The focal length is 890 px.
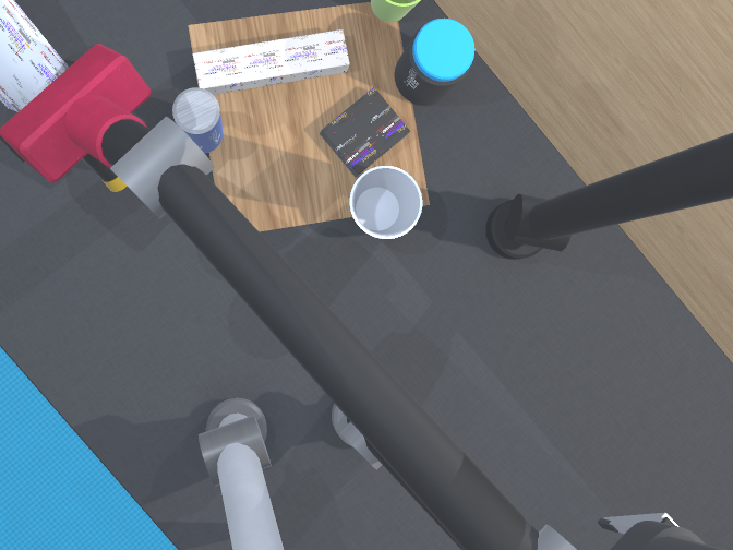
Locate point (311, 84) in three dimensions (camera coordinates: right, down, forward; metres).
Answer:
(-0.072, -0.247, 1.151)

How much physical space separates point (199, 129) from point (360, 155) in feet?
0.734

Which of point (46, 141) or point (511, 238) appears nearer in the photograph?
point (46, 141)

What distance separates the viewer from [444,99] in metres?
1.175

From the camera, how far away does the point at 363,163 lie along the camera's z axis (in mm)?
1128

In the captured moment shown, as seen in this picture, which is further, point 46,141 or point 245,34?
point 245,34

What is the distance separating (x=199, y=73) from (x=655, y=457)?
778mm

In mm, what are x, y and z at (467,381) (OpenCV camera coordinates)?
(132, 139, 1164)

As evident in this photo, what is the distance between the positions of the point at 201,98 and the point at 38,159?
22.9 centimetres

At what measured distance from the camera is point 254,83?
3.668 ft

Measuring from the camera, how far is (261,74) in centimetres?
110.3

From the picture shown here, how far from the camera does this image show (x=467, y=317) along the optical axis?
1.168 meters

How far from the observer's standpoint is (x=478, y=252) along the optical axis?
46.18 inches

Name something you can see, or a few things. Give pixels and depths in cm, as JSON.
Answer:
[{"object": "bottle", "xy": [3, 54], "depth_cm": 85.4}, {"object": "jar", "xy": [434, 61], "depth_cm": 104.0}, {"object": "box", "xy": [364, 132], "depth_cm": 112.9}]

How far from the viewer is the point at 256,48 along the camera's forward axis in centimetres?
110.4

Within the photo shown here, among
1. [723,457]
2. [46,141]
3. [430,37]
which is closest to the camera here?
[46,141]

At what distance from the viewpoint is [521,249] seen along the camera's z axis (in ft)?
3.756

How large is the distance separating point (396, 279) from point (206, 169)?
0.458m
